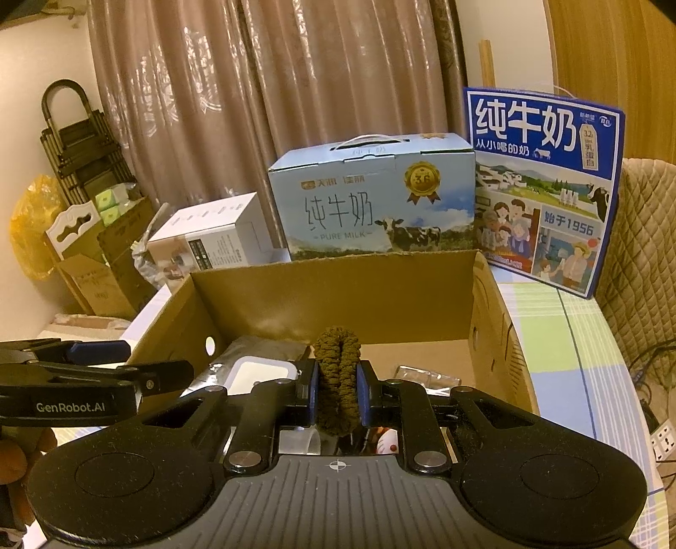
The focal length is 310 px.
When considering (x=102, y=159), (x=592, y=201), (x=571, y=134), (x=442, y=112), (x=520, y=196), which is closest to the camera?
(x=571, y=134)

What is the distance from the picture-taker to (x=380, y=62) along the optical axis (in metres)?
0.977

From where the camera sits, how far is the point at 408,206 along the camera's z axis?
398 millimetres

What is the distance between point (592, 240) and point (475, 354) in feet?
0.772

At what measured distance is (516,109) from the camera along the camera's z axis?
1.007 feet

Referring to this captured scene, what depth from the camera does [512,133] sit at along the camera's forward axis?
0.331 metres

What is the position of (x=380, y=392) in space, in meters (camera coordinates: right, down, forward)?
(0.013, 0.032, 0.095)

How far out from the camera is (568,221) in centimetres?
33.6

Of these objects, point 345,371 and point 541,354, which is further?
point 541,354

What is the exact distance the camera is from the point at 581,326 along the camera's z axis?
0.333m

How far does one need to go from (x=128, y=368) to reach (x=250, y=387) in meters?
0.142

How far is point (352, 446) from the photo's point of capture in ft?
0.798

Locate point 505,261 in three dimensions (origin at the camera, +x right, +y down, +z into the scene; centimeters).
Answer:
(26.4, -4.8, 44.8)

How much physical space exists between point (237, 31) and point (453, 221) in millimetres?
1255

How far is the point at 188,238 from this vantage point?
46.1cm

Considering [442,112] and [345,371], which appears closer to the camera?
[345,371]

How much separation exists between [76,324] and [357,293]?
141.0 cm
